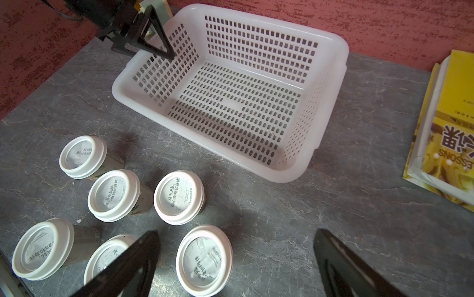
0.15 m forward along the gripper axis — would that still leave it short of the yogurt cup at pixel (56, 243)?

Nope

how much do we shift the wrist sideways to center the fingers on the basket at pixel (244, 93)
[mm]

Maybe 20 mm right.

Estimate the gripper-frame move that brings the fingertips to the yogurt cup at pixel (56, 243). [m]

It's 0.242 m left, 0.124 m down and 0.081 m forward.

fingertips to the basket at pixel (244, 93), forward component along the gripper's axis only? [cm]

Around 32.6 cm to go.

